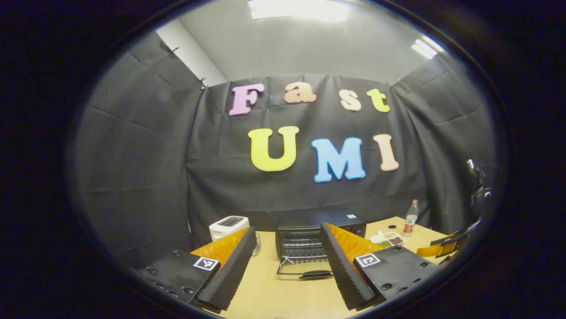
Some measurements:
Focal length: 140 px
<question>Please report the distance between the lens and the surface at (392, 105). No need to be exact.</question>
<answer>974 millimeters</answer>
<question>What's the as-the-crow-flies distance from the white toaster at pixel (228, 226) to the surface at (292, 143)? No need to be exact.</question>
<answer>701 millimeters</answer>
<question>From the camera, how far is the surface at (292, 143)? No need to be exact.</question>
<answer>958 millimeters</answer>
